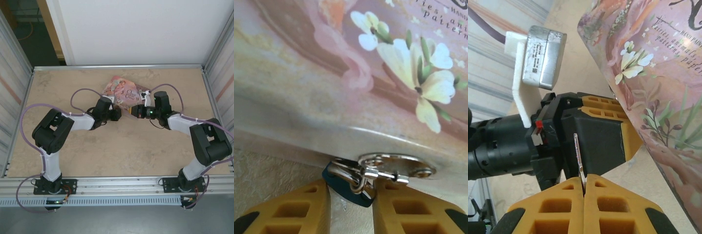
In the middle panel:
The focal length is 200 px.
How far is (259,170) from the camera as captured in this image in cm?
10.4

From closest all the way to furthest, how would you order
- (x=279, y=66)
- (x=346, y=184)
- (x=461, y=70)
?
(x=279, y=66)
(x=461, y=70)
(x=346, y=184)

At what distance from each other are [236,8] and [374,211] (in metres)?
0.08

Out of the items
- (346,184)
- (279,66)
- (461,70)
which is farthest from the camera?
(346,184)

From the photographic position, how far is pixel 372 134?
0.04m

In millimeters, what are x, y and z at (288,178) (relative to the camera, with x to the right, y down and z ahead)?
(-34, 34, 109)

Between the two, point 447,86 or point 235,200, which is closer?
point 447,86

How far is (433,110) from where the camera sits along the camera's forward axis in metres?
0.05

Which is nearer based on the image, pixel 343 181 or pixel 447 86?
pixel 447 86

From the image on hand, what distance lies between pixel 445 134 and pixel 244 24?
50 mm

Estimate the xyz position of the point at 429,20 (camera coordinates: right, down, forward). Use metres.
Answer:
(0.025, -0.030, 0.062)

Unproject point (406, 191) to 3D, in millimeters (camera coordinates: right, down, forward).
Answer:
(21, 29, 77)

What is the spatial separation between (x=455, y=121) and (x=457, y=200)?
0.14 meters

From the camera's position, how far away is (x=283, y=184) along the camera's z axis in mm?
107

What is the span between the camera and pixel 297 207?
7.2 cm

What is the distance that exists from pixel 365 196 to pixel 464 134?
0.05 metres

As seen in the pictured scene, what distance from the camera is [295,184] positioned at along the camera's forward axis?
110mm

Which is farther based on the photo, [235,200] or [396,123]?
[235,200]

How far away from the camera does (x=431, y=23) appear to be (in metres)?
0.06

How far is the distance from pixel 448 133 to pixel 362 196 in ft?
0.16

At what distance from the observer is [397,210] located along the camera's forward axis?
7.3cm

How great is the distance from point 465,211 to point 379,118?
0.524 feet

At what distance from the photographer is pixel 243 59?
0.03 m
